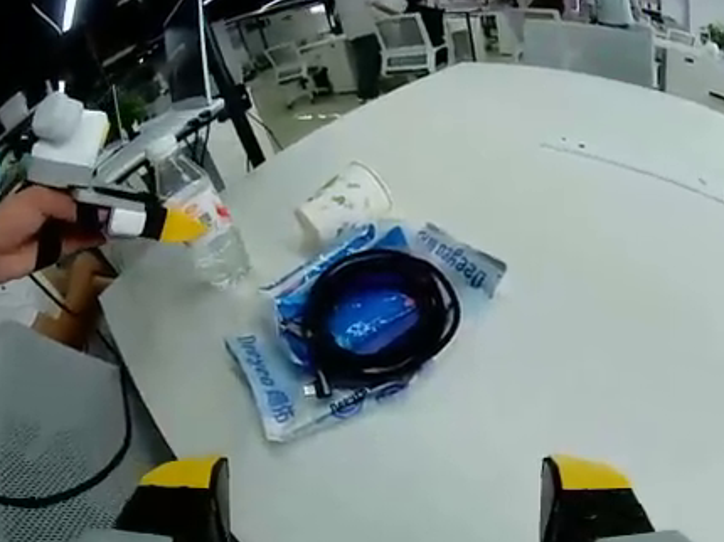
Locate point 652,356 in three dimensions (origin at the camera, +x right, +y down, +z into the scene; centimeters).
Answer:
(21.0, 5.7, 18.9)

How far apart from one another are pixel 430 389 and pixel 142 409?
274 millimetres

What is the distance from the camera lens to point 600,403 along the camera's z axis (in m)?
0.181

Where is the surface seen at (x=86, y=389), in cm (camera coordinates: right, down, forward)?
(-27.8, 11.0, 26.2)

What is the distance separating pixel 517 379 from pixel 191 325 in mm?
311

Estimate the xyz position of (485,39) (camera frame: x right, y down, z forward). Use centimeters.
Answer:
(168.8, -333.6, 405.1)

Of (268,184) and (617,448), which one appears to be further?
(268,184)

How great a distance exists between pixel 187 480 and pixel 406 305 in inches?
8.25

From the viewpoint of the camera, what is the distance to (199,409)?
0.258 meters

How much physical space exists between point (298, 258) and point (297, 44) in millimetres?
4640

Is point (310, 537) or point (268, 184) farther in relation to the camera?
point (268, 184)

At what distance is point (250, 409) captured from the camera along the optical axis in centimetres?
24.7

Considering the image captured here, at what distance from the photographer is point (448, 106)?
646mm

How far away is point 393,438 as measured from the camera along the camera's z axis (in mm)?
207

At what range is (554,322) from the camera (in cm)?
23.7

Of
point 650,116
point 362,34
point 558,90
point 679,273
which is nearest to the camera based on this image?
point 679,273

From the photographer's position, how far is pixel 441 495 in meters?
0.171

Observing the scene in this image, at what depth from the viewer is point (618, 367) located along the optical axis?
0.193 metres

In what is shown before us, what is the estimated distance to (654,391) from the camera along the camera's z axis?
0.170 m

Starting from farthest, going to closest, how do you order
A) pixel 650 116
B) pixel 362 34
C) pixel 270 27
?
pixel 270 27, pixel 362 34, pixel 650 116

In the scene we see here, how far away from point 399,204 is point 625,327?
0.898ft

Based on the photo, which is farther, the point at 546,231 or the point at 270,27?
the point at 270,27

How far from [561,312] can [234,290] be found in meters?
0.315
